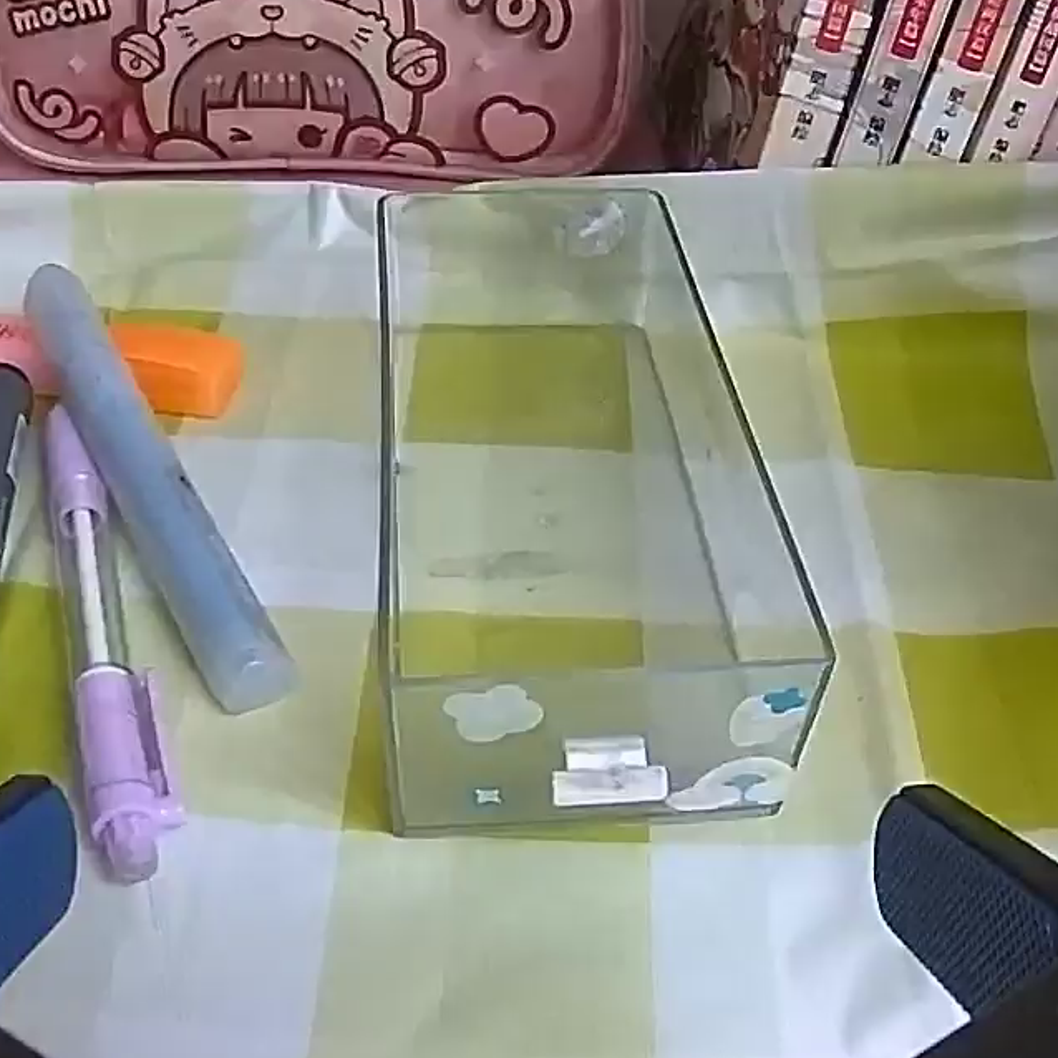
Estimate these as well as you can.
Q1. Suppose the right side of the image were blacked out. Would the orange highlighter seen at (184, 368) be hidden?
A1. no

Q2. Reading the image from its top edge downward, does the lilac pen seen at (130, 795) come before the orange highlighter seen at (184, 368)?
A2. no

